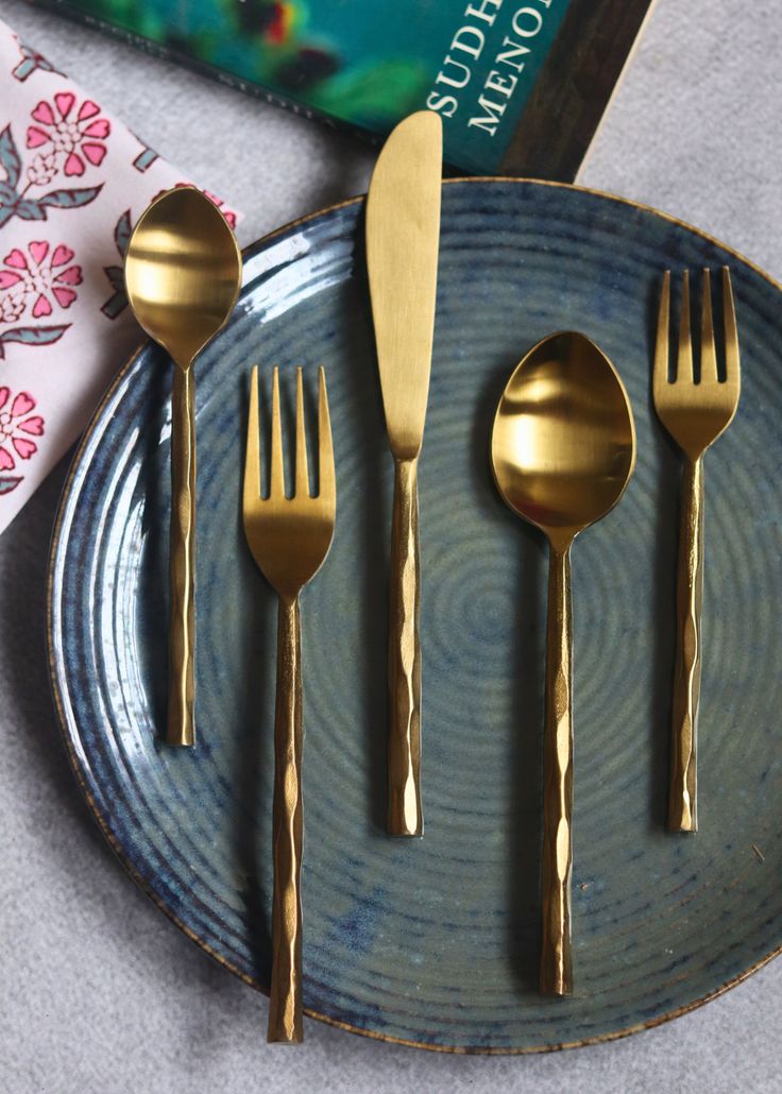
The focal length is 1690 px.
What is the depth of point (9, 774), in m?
0.545
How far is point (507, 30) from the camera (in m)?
0.546
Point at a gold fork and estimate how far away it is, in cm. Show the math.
Location: (287, 570)
Edge pixels: (287, 1041), (298, 373)
Size in the image = √((298 − 287)² + (1041 − 373)²) = 668 px
Real size ≈ 20.4 cm
Distance from the camera = focal length × real size ÷ size in the image = 1690 × 20.4 ÷ 668 = 51.6 cm
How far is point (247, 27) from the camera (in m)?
0.550
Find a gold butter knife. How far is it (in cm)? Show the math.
Location: (405, 411)
Edge pixels: (405, 833), (410, 116)
Size in the image = √((410 − 405)² + (833 − 116)²) = 717 px
Real size ≈ 22.3 cm
Distance from the camera = focal length × real size ÷ size in the image = 1690 × 22.3 ÷ 717 = 52.6 cm
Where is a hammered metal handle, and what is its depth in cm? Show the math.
Location: (557, 786)
Edge pixels: (554, 992), (557, 549)
Size in the image = √((557 − 554)² + (992 − 549)²) = 443 px
Real size ≈ 13.4 cm
Distance from the camera = focal length × real size ÷ size in the image = 1690 × 13.4 ÷ 443 = 51.1 cm
